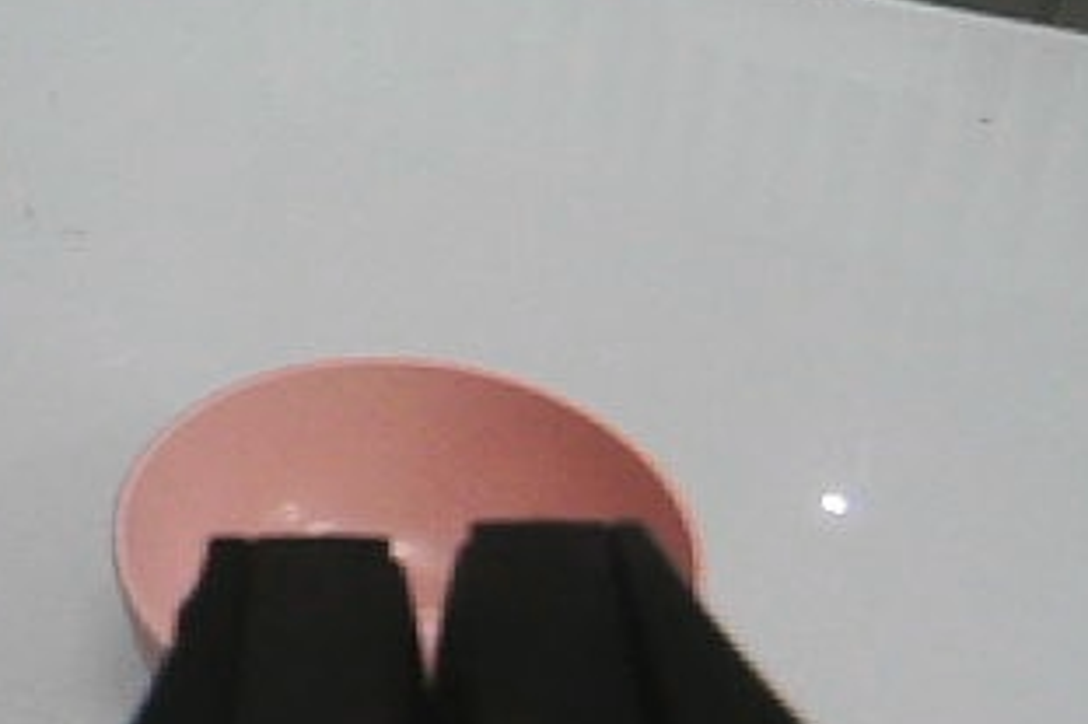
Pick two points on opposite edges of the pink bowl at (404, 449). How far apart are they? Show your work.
True span ≈ 13.4 cm
Edges: (119, 506), (679, 499)
Span in pixels = √((679 − 119)² + (506 − 499)²) = 560 px
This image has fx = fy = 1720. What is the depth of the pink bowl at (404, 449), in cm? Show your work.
Distance = focal length × true span / span in pixels = 1720 × 13.4 / 560 = 41.2 cm
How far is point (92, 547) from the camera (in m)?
0.464
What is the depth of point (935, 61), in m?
0.806
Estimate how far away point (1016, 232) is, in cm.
66.5
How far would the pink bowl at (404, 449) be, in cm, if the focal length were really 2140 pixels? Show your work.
Distance = focal length × true span / span in pixels = 2140 × 13.4 / 560 = 51.2 cm
